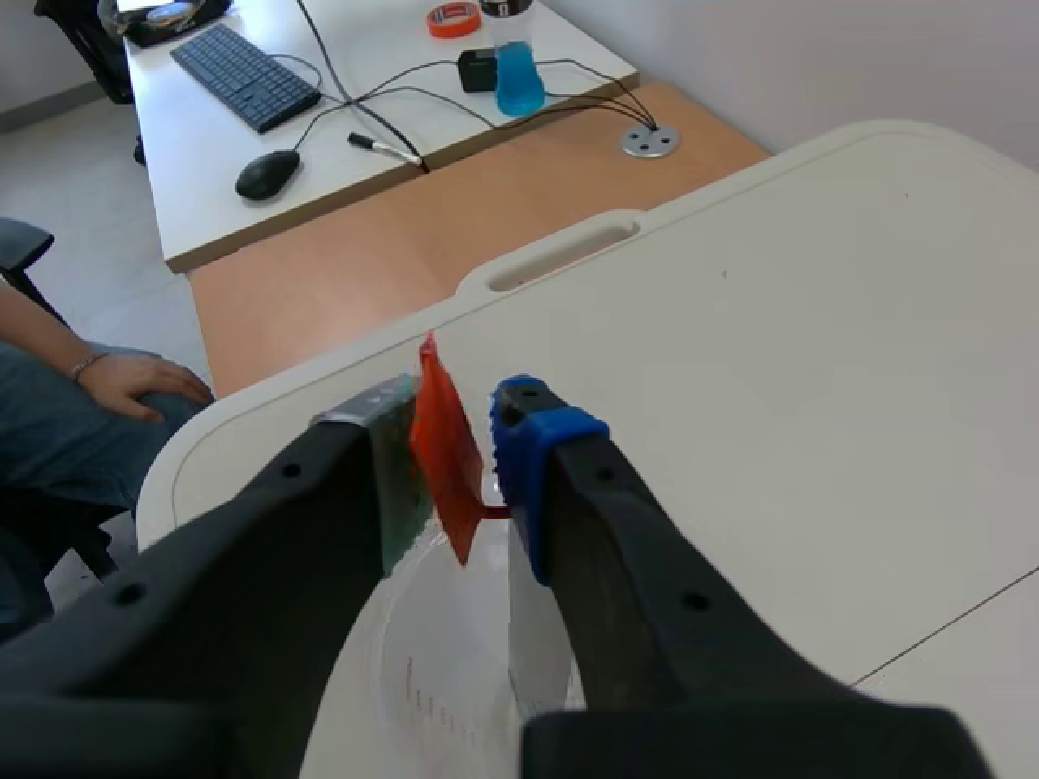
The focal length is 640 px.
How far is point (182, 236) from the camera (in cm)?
81.6
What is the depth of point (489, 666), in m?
0.257
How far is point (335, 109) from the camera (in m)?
0.956
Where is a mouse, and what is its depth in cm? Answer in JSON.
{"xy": [262, 179], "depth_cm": 83.4}
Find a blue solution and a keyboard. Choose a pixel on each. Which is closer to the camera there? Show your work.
Blue solution: pixel (521, 88), depth: about 86.3 cm
Keyboard: pixel (254, 85), depth: about 100.7 cm
Compare the depths: 86.3 < 100.7
Closer to the camera: blue solution
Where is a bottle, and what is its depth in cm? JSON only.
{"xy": [517, 52], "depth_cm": 83.9}
